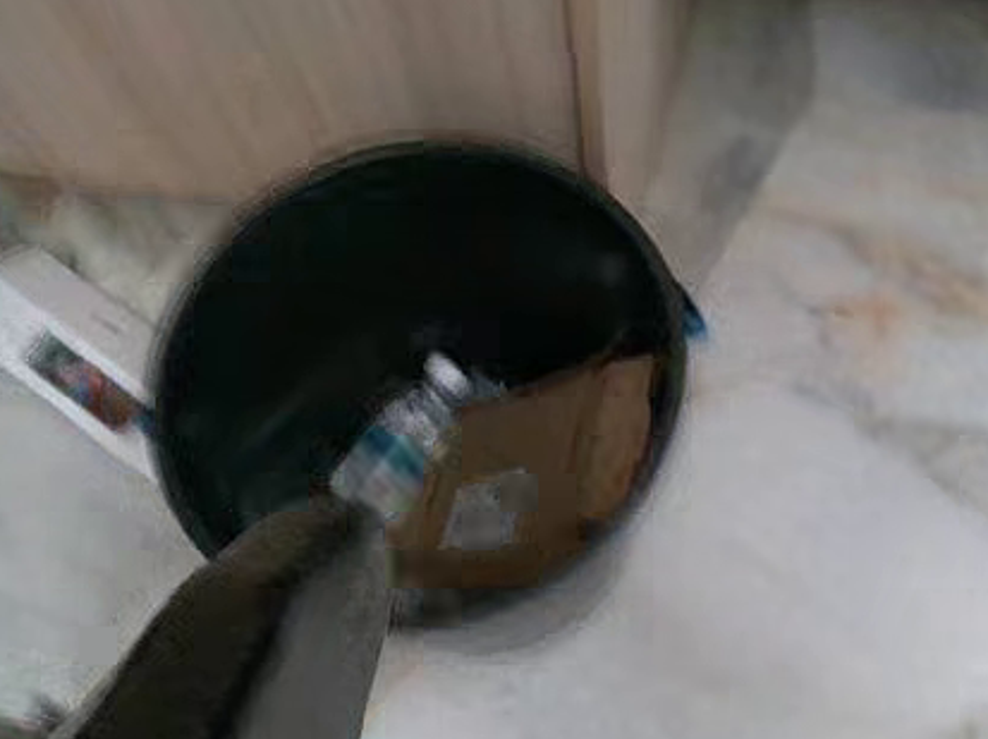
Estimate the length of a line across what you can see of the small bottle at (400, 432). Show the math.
Physical span ≈ 5.3 cm
Endpoints: (378, 416), (433, 457)
Apparent span = √((433 − 378)² + (457 − 416)²) = 69 px
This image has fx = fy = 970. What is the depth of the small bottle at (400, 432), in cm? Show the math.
Distance = focal length × physical span ÷ apparent span = 970 × 5.3 ÷ 69 = 74.5 cm
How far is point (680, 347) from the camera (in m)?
0.494
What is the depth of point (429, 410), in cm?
73.1
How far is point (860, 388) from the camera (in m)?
0.771
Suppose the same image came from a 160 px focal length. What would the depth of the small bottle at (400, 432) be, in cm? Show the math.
Distance = focal length × physical span ÷ apparent span = 160 × 5.3 ÷ 69 = 12.3 cm
